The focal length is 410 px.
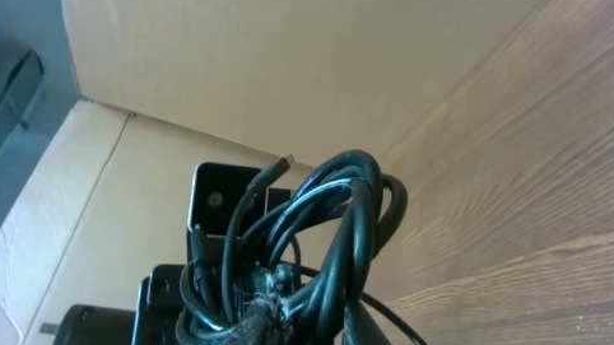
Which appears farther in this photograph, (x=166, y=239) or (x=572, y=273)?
(x=166, y=239)

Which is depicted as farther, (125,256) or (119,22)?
(125,256)

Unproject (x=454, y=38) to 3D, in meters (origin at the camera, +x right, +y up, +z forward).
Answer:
(0.256, 0.232, 0.706)

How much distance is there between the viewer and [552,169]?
51.9 cm

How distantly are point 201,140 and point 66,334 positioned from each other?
94.3 centimetres

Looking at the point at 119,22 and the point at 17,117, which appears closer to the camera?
the point at 119,22

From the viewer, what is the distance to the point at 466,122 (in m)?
0.73

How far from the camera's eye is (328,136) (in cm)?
102.0

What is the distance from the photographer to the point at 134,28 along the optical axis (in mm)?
809

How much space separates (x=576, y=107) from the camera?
1.663 feet

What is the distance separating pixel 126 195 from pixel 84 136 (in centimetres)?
19.5

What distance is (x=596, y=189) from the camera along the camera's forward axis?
45.1 centimetres

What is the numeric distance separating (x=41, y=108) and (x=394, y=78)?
3.88m

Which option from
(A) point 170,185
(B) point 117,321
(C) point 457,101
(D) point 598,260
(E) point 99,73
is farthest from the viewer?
(A) point 170,185

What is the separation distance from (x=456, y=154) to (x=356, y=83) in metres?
0.25

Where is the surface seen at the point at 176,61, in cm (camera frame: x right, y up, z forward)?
(-27.5, 23.4, 87.5)

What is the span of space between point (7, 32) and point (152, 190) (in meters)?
3.52

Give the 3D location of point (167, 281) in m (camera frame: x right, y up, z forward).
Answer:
(-0.068, -0.054, 0.205)

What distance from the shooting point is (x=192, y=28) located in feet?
2.58

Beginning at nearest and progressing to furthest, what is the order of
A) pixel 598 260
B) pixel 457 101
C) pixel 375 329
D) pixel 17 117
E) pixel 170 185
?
pixel 375 329
pixel 598 260
pixel 457 101
pixel 170 185
pixel 17 117

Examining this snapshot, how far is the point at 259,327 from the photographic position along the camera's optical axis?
77 millimetres

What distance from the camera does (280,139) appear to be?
106.8 centimetres

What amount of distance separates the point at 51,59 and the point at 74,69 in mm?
3346
